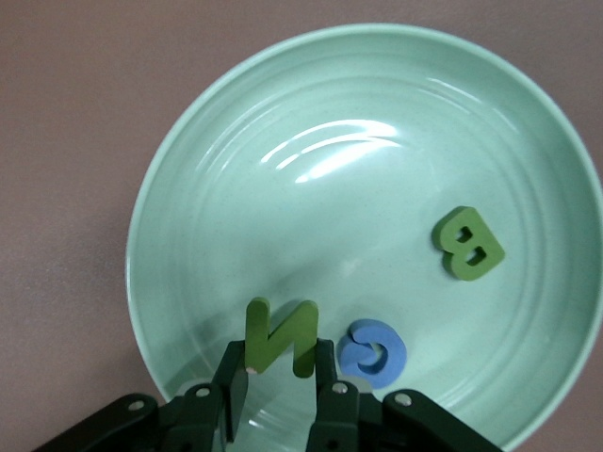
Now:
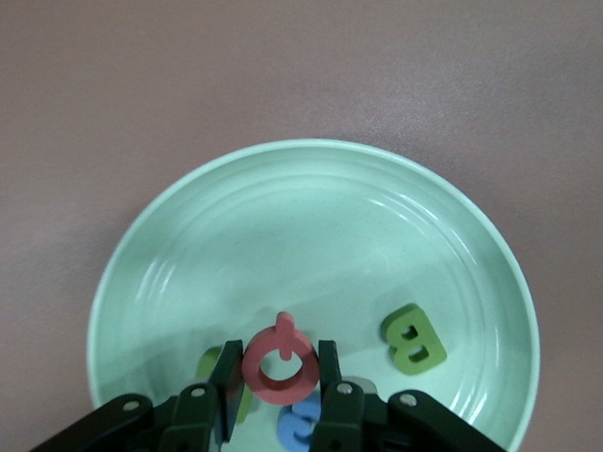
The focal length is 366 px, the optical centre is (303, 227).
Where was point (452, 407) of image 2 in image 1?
[517, 308]
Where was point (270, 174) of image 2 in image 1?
[298, 82]
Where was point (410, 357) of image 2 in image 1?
[467, 262]
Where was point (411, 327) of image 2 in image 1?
[464, 228]
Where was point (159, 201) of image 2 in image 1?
[184, 120]
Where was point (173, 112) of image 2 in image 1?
[179, 35]
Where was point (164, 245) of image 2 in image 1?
[191, 177]
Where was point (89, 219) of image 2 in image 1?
[102, 167]
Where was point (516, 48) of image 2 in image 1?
out of view
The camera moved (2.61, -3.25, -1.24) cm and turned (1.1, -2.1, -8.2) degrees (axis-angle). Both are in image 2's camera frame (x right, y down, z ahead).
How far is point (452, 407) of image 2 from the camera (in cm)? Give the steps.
Match in image 1: (517, 308)
Lens distortion: small
Without the rotation = (517, 308) rotated by (-1.1, 2.1, 8.2) degrees = (522, 349)
Parallax in x = 522 - 452 = 70 px
Pixels from centre = 522 - 303 = 219 px
Depth = (focal length * move right - pixels from centre * move ahead) / parallax = (366 * 2.61 - 219 * (-1.24)) / 70 = (955.26 - (-271.56)) / 70 = 1226.82 / 70 = 17.5 cm
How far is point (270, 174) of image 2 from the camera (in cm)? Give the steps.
Match in image 1: (298, 82)
Lens distortion: small
Without the rotation = (298, 82) rotated by (-1.1, 2.1, 8.2) degrees = (331, 92)
Parallax in y = 92 - 174 = -82 px
Pixels from centre = 92 - 227 = -135 px
Depth = (focal length * move down - pixels from centre * move ahead) / parallax = (366 * (-3.25) - (-135) * (-1.24)) / (-82) = (-1189.5 - 167.4) / (-82) = -1356.9 / (-82) = 16.5 cm
